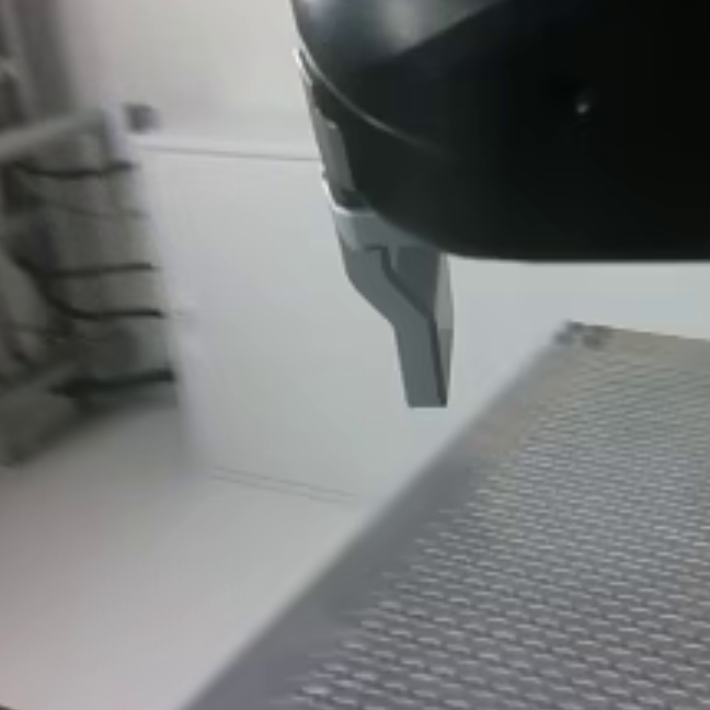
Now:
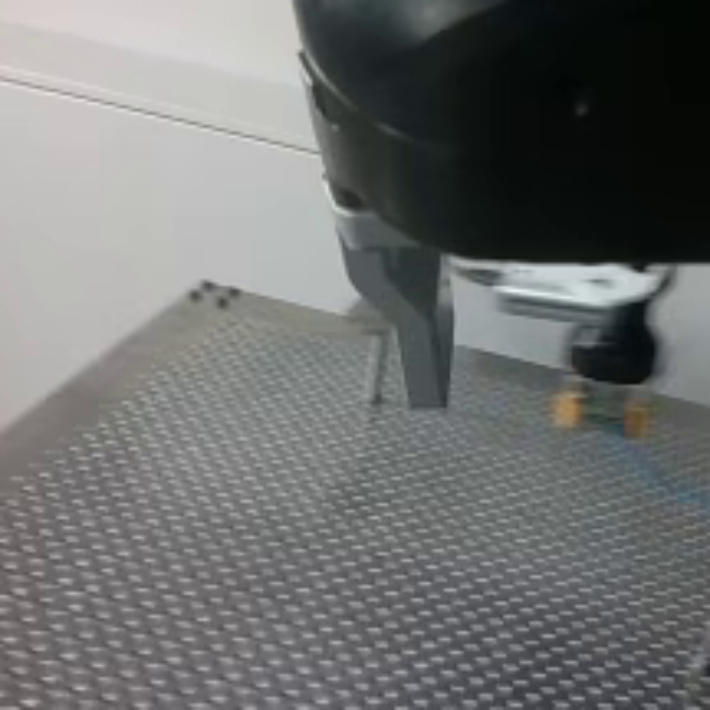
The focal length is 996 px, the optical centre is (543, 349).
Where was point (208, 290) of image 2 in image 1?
[576, 331]
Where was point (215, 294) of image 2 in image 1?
[583, 334]
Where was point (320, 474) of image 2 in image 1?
out of view
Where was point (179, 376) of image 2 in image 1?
[561, 421]
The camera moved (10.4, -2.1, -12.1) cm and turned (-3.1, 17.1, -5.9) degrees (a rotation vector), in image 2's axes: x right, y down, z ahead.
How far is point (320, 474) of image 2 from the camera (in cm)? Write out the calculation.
Same point in image 1: out of view, so can't triangulate
Depth by eye ≈ 84.9 cm
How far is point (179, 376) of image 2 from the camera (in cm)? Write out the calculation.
Same point in image 1: (561, 421)
Lens distortion: small
Corrected for the turn = (561, 421) rotated by (3.1, -17.1, 5.9) degrees = (252, 354)
Disparity in x = 252 - 179 = 73 px
Pixels from centre = 252 - 543 = -291 px
Depth = (focal length × move right - pixels from centre × move ahead) / disparity = (996 × 10.4 - (-291) × (-12.1)) / 73 = (10358.4 - 3521.1) / 73 = 6837.3 / 73 = 93.7 cm
